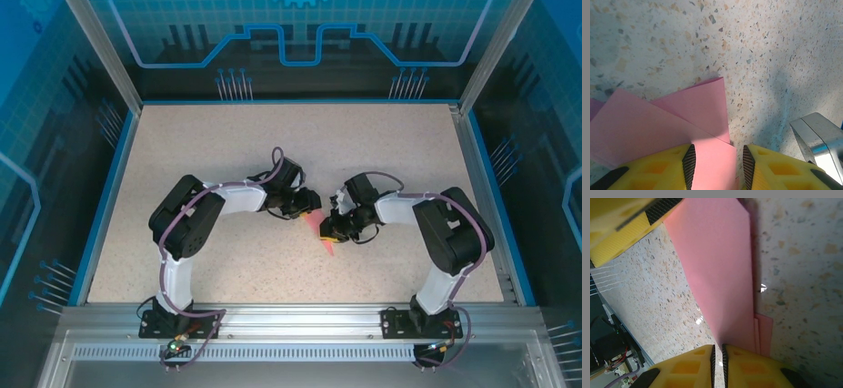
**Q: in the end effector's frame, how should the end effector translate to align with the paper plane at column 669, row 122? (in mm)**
Move 26 millimetres left and 24 millimetres up to align with the paper plane at column 669, row 122.

